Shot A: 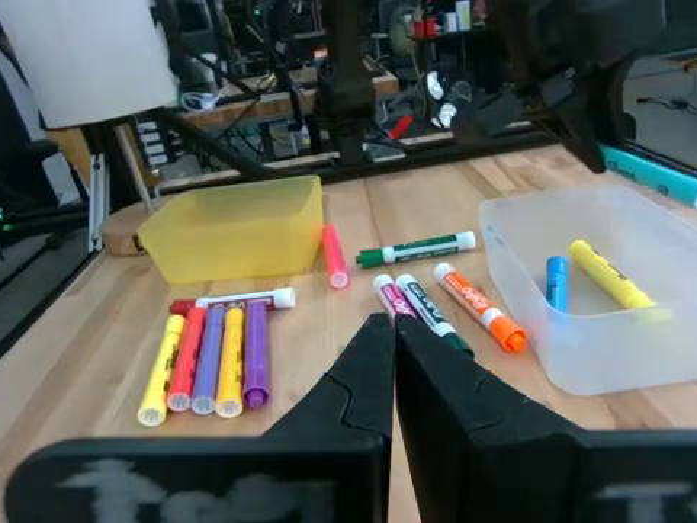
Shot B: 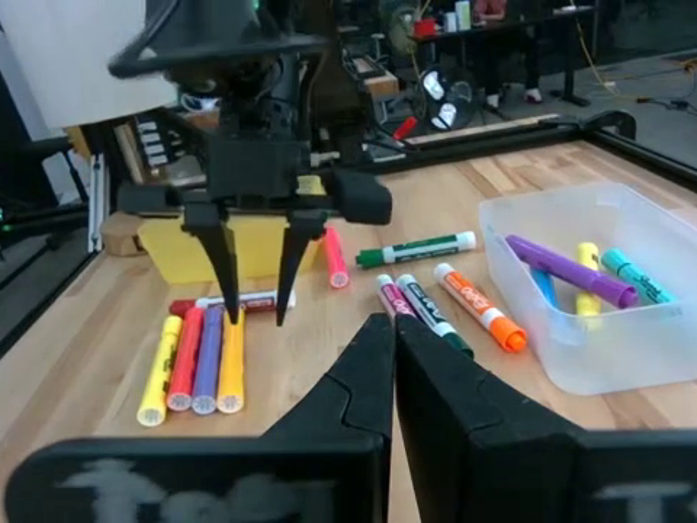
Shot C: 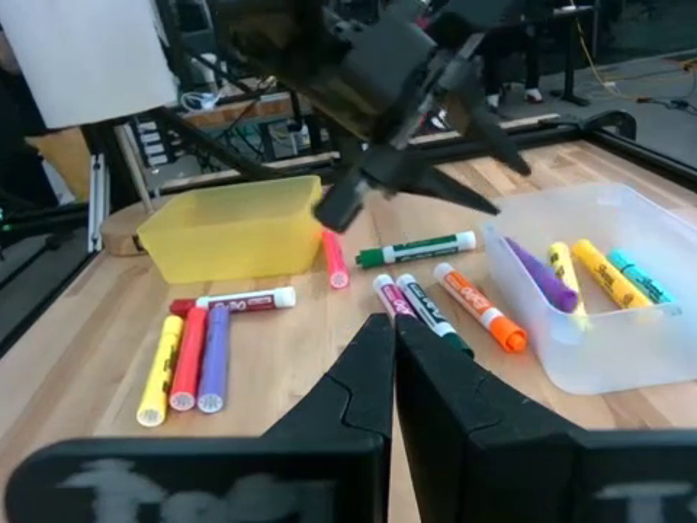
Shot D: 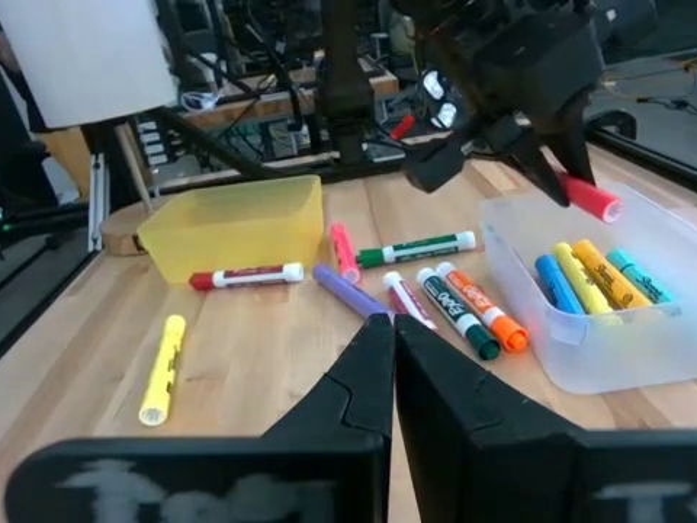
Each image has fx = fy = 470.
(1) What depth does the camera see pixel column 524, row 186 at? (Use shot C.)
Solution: 0.610 meters.
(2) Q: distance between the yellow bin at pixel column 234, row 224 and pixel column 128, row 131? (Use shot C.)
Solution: 0.276 meters.
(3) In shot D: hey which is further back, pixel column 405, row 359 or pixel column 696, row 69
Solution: Pixel column 696, row 69.
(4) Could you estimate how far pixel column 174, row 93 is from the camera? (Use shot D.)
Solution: 0.611 meters.
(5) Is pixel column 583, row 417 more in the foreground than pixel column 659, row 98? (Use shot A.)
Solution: Yes.
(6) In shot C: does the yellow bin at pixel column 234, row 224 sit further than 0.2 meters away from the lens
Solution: Yes.
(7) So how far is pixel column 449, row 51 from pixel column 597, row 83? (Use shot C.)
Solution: 5.096 meters.
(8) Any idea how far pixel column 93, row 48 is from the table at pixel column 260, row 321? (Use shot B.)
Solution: 0.372 meters.
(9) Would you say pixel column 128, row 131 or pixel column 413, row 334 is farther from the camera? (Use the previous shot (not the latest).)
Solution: Pixel column 128, row 131.
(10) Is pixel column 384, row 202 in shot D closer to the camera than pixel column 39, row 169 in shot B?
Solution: Yes.
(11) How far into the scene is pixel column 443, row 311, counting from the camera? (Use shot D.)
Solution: 0.376 meters.
